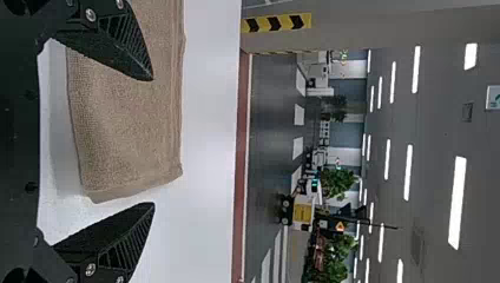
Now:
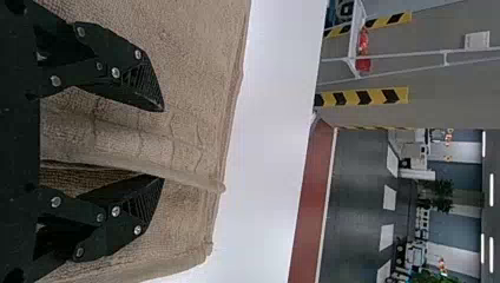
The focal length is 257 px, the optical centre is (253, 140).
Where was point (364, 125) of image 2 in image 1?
[276, 50]
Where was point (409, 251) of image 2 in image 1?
[315, 156]
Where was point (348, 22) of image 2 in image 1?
out of view
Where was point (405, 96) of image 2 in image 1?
[308, 21]
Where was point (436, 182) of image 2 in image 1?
[335, 97]
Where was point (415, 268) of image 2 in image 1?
[319, 168]
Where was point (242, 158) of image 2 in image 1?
[199, 87]
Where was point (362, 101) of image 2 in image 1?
[273, 28]
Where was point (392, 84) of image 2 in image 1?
[297, 10]
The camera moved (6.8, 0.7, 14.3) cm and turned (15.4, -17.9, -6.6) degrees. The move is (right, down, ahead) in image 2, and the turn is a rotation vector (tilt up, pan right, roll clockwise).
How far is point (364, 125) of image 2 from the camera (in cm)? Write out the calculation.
Match in image 1: (276, 50)
Lens distortion: small
Corrected for the turn = (276, 50) rotated by (-15.4, 17.9, 6.6) degrees = (366, 127)
Disparity in x = 366 − 364 = 2 px, too small to triangulate
Estimated depth ≈ 257.4 cm
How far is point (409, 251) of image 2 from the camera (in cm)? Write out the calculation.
Match in image 1: (315, 156)
Lens distortion: small
Corrected for the turn = (315, 156) rotated by (-15.4, 17.9, 6.6) degrees = (411, 251)
Disparity in x = 411 − 409 = 2 px, too small to triangulate
Estimated depth ≈ 759.5 cm
